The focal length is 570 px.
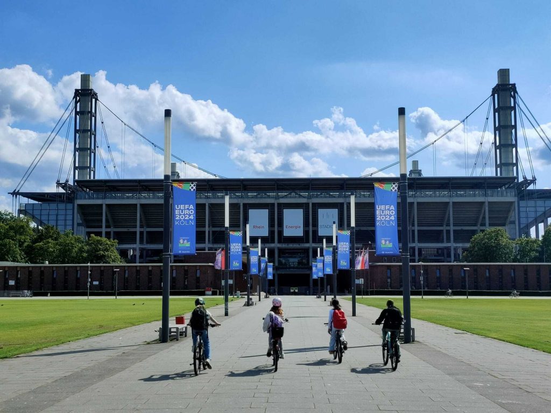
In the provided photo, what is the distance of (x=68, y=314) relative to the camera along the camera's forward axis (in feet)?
131

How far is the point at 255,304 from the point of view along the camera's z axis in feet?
192

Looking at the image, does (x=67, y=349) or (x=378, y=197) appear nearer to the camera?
(x=67, y=349)

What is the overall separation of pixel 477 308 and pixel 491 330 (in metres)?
23.9

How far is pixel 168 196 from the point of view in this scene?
21.7 metres

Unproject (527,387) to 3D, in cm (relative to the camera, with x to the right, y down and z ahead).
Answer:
(539, 388, 1228)

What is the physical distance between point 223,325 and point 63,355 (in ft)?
41.6

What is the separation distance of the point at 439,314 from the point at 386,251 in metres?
16.3

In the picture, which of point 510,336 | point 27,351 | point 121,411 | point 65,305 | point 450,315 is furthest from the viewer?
point 65,305

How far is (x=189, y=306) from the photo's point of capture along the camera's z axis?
50750mm

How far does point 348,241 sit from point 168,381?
36.1 metres

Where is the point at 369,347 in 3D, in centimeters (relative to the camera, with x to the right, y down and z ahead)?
(329, 493, 2005)

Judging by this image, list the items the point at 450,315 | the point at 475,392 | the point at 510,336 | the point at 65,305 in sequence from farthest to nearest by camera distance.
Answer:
the point at 65,305
the point at 450,315
the point at 510,336
the point at 475,392

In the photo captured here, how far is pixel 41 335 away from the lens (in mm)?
25078

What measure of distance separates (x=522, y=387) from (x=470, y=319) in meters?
23.7

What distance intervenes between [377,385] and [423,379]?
4.63 ft

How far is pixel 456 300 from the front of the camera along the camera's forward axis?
68.8 m

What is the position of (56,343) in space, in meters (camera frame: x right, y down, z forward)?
(-8.13, 5.08, 21.23)

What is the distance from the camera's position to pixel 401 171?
72.0 ft

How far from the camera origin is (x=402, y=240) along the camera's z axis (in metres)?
22.2

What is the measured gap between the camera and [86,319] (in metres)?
34.9

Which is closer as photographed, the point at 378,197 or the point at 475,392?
the point at 475,392

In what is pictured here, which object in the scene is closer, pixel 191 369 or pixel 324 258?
pixel 191 369
